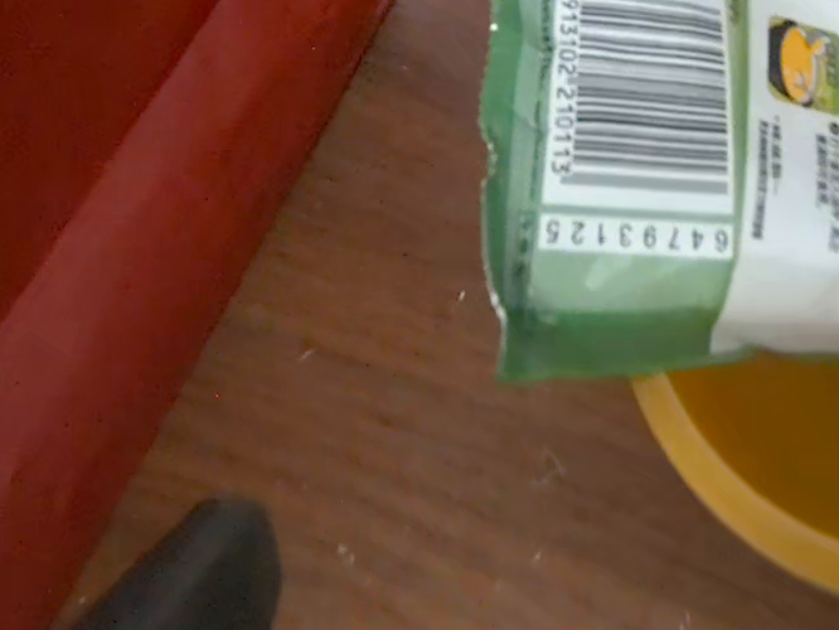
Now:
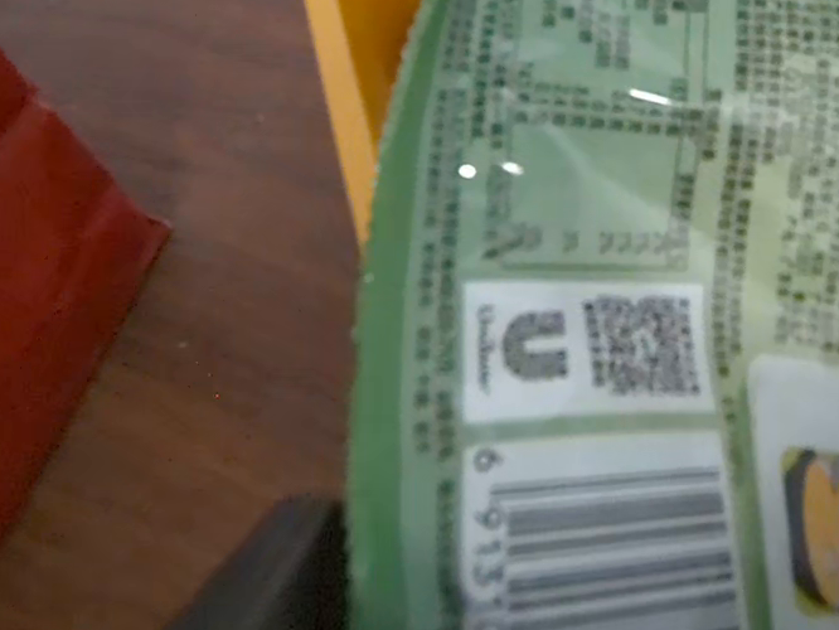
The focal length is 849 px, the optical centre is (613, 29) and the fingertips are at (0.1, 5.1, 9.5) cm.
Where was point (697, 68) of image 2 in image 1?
out of view
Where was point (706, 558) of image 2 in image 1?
[705, 50]
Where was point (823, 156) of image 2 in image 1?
out of view
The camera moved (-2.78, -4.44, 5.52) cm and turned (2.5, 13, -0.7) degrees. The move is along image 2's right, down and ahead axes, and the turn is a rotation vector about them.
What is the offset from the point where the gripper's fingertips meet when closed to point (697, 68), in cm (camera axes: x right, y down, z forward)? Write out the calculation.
In image 1: out of view, so can't triangulate
Depth by eye ≈ 10.8 cm
Right of the camera = (x − centre x) × depth / focal length = (697 − 613) × 10.8 / 849 = 1.1 cm
Down from the camera = (y − centre y) × depth / focal length = (68 − 29) × 10.8 / 849 = 0.5 cm
Offset = (right, down, depth) − fingertips = (1.1, 0.5, 10.8) − (0.1, 5.1, 9.5) = (1.0, -4.6, 1.3) cm
Is that point where the fingertips would close? no
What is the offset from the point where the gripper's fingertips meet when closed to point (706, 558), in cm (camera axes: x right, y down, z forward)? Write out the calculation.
In image 1: (705, 50)
Lens distortion: small
Corrected for the turn = (705, 50) rotated by (-2.5, -13, 0.7) degrees = (511, 87)
Disparity in y = 87 − 558 = -471 px
Pixels from centre = 87 − 29 = 58 px
Depth = (focal length × move down − pixels from centre × move ahead) / disparity = (849 × (-4.44) − 58 × 5.52) / (-471) = (-3769.56 − 320.16) / (-471) = -4089.72 / (-471) = 8.7 cm
Right of the camera ≈ 0.9 cm
Down from the camera ≈ 5.0 cm
Offset = (right, down, depth) − fingertips = (0.9, 5.0, 8.7) − (0.1, 5.1, 9.5) = (0.8, -0.1, -0.8) cm
Is that point where the fingertips would close? yes
